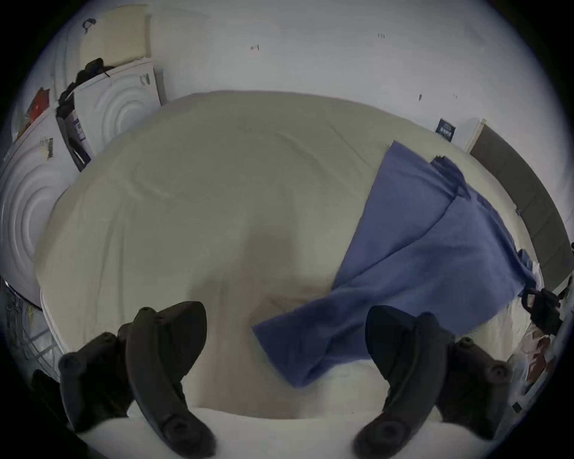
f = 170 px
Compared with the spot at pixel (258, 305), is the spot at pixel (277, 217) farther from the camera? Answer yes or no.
Yes

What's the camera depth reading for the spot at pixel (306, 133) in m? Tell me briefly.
Estimated at 0.311 meters.

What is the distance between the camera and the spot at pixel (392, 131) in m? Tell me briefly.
Approximately 0.434 meters.

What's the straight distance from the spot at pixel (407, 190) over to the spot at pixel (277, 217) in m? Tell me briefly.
Approximately 0.210 meters.

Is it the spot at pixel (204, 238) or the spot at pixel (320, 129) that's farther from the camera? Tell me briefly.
The spot at pixel (320, 129), by depth.

